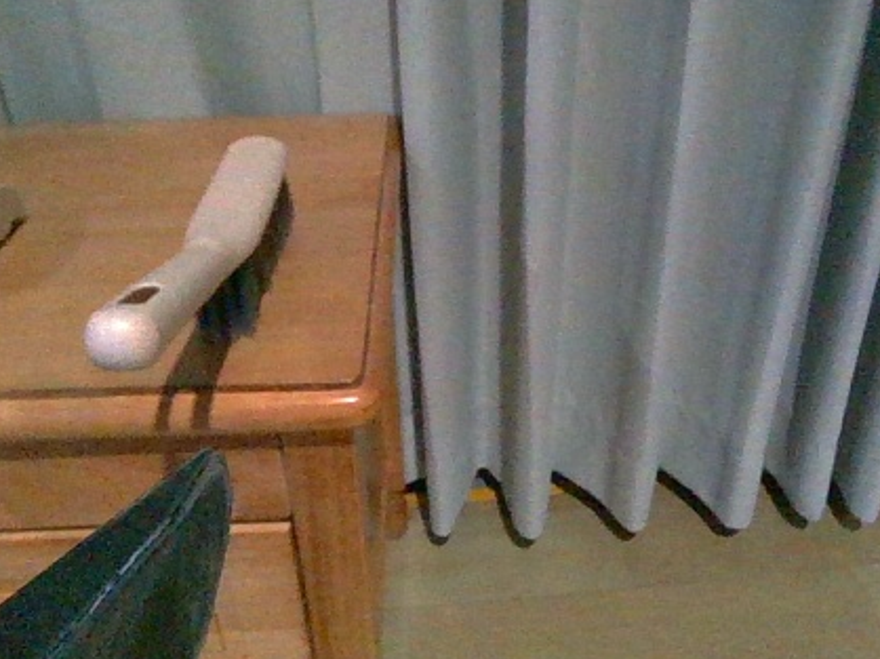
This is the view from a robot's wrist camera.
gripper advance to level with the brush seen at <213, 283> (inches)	10.5
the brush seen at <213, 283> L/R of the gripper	left
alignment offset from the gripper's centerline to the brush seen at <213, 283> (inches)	5.6 to the left, 4.8 down
